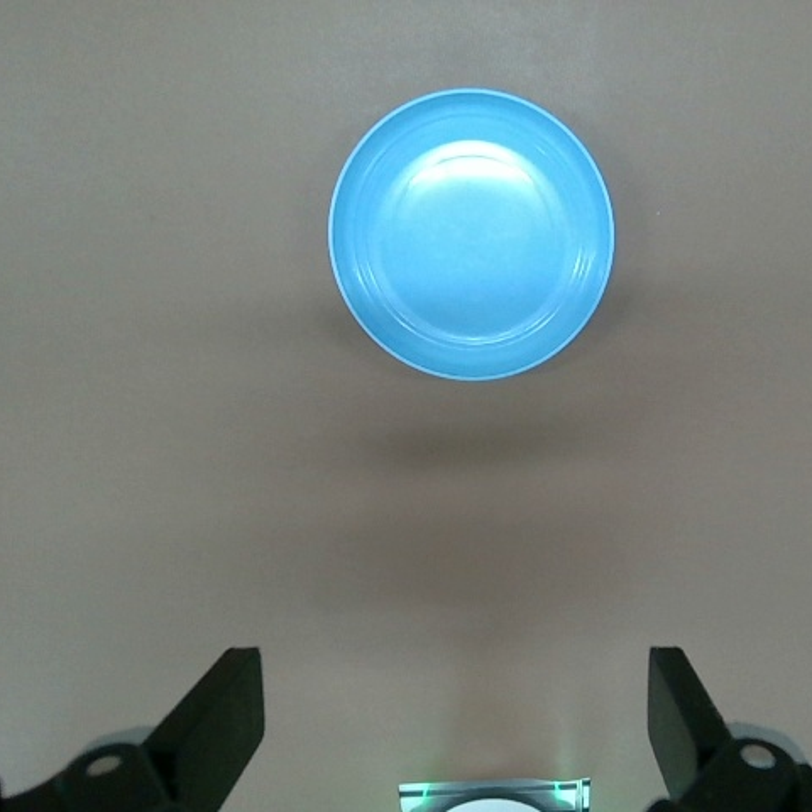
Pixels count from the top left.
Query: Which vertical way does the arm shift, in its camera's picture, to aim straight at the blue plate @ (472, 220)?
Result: Up in the wrist-cam view.
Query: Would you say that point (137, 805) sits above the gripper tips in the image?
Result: No.
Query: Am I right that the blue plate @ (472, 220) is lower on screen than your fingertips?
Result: No.
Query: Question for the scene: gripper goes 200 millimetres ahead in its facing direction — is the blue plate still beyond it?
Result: yes
